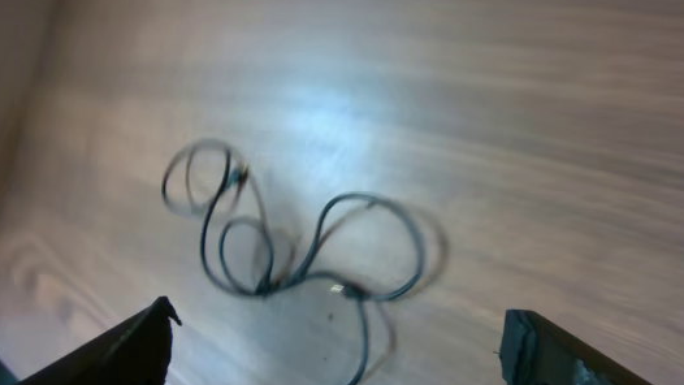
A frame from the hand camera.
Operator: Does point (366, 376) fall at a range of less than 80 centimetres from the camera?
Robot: Yes.
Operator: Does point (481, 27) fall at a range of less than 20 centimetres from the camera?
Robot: No.
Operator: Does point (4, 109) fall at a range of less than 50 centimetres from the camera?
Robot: No.
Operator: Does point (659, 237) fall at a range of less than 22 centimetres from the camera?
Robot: No.
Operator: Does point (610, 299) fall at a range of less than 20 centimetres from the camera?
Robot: No.
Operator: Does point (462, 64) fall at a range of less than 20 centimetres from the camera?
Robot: No.
